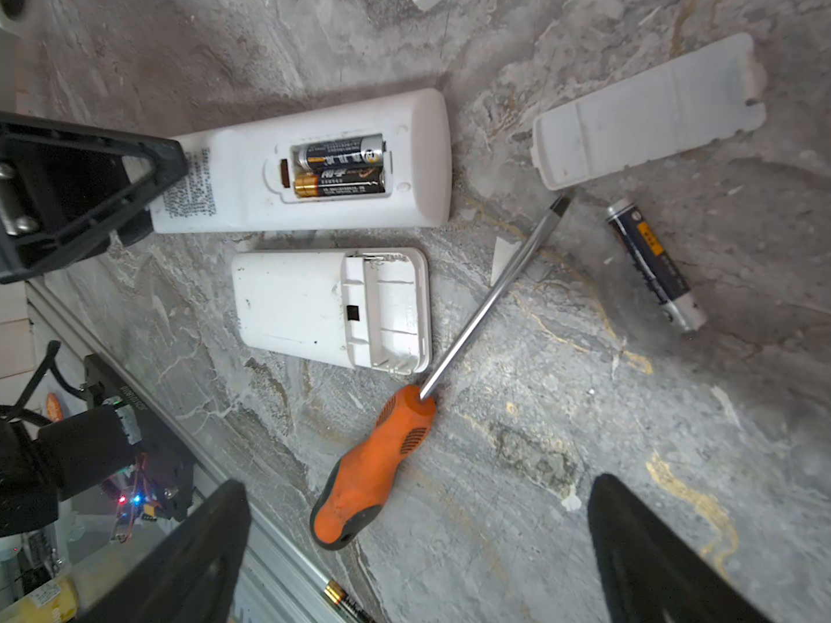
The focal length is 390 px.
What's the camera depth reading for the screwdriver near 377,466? About 17.8 cm
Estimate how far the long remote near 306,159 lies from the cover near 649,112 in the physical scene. About 12.8 cm
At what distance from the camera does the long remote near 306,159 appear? About 16.6 cm
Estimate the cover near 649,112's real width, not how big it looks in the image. About 2.5 cm
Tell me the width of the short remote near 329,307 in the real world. About 5.2 cm
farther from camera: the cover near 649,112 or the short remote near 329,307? The short remote
